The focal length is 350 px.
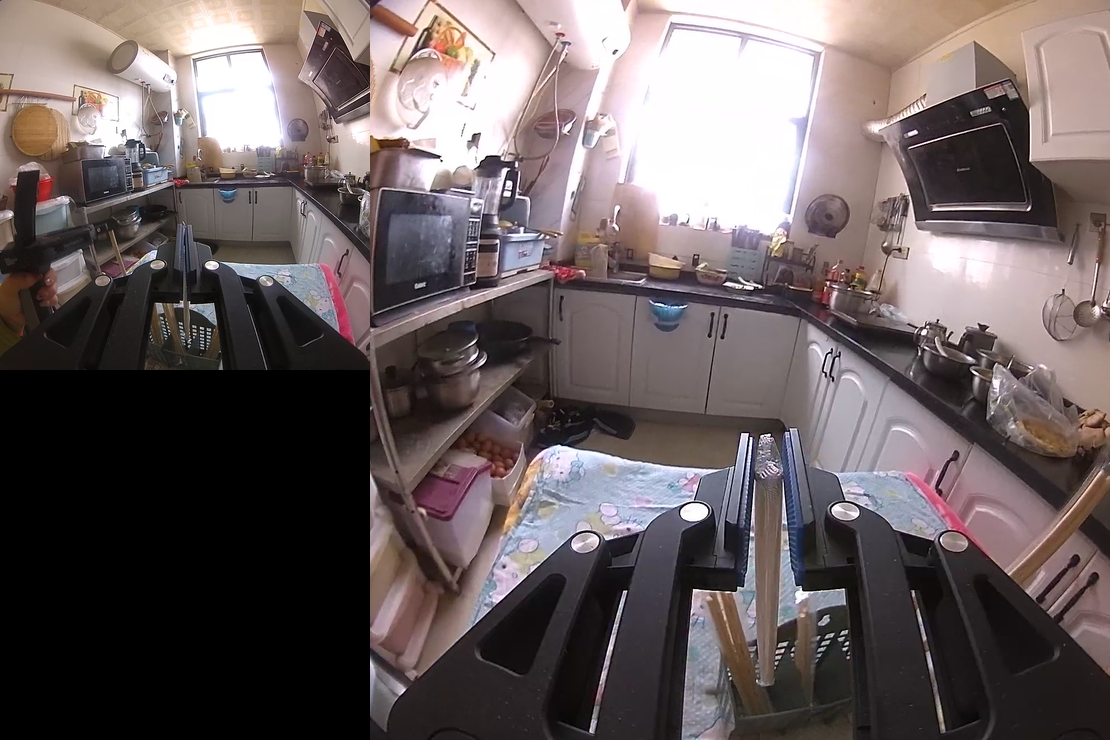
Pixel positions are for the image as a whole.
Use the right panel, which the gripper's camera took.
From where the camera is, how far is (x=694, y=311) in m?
1.66

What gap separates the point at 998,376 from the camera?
23.86 inches

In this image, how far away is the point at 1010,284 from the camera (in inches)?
40.89

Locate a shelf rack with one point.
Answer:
(450, 430)

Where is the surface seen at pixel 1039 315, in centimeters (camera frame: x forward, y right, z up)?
(89.7, 105.7, 18.9)

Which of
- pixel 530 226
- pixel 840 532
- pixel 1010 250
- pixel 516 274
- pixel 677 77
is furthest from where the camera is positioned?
pixel 677 77

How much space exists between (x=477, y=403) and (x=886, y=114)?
2930 mm

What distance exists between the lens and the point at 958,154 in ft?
3.31

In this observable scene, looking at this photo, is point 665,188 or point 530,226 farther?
point 665,188

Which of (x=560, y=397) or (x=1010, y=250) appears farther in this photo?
(x=560, y=397)

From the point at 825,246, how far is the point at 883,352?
1.32 metres

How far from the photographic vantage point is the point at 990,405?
591 millimetres

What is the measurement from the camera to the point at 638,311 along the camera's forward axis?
5.317 ft

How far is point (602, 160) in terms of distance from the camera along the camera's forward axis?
5.849ft

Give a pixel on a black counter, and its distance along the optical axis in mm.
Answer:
[934, 370], 930 mm

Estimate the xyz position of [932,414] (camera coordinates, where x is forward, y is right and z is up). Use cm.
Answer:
(78.6, 48.2, -11.5)

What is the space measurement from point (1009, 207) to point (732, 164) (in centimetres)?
170.7

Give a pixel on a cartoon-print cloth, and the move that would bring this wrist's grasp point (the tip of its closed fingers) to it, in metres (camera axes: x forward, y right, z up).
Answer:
(604,501), offset (0.381, -0.229, -0.180)

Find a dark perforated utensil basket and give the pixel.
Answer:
[792,700]

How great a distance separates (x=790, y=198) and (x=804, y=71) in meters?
1.06

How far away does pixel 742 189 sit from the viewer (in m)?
2.09
